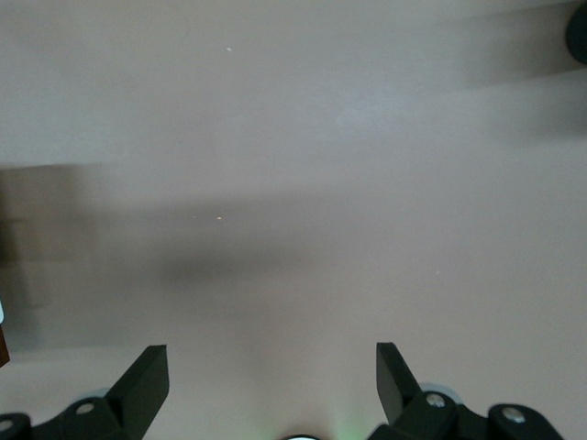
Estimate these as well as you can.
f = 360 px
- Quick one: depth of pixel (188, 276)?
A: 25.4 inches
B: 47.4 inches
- A: 25.4 inches
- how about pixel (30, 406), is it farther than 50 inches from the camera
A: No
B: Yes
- A: No
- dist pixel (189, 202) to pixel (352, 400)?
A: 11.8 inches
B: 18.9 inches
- B: 18.9 inches
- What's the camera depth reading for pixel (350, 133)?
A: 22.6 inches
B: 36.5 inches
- A: 22.6 inches
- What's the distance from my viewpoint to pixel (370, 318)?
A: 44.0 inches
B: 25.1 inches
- B: 25.1 inches
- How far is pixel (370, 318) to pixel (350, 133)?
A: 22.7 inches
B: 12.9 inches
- B: 12.9 inches
